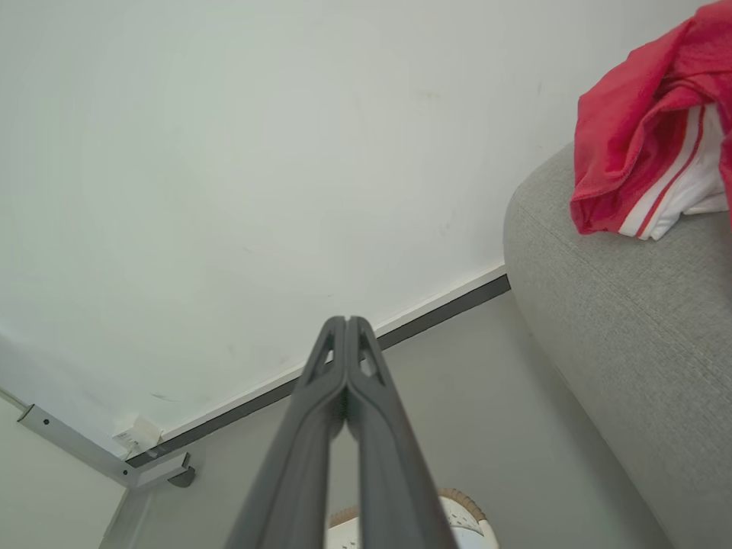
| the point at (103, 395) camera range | 35.4 inches |
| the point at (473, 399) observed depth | 25.1 inches |
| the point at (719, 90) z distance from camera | 8.3 inches |
